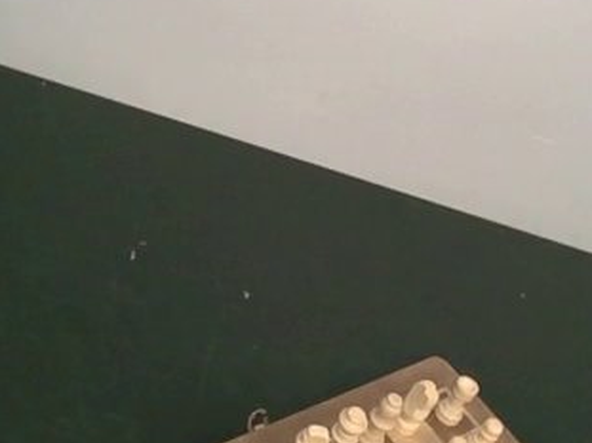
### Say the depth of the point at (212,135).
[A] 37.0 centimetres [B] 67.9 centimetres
B

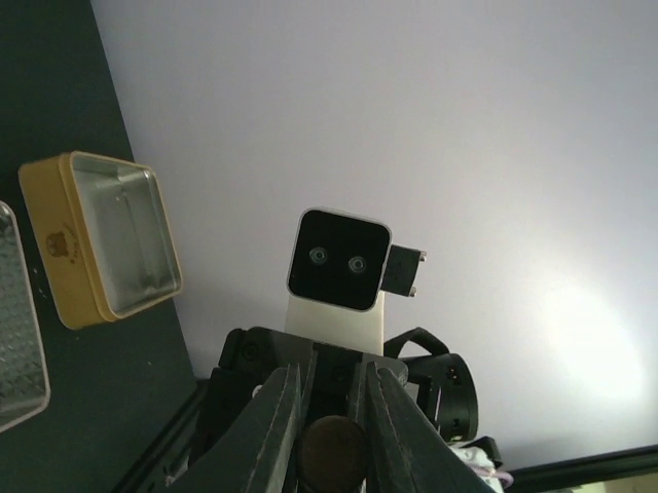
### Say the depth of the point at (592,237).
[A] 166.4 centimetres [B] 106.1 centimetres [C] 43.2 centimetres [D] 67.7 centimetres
D

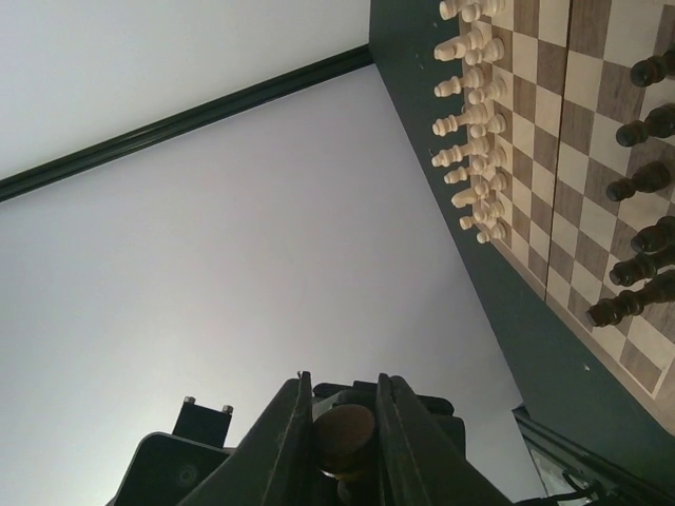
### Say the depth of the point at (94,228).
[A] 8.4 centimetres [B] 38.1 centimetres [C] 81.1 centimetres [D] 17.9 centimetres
C

